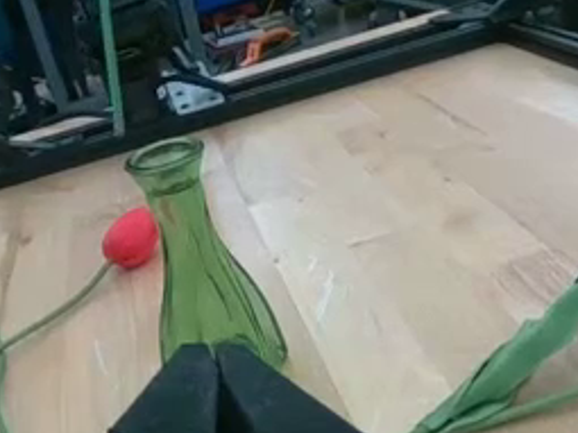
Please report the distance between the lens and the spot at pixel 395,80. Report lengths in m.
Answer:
0.747
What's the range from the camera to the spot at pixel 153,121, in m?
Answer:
0.735
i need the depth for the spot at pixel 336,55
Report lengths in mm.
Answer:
797
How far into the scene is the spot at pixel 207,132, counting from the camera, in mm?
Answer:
727
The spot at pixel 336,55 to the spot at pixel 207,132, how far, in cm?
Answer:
17.0
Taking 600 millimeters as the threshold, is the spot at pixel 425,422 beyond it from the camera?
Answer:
No.
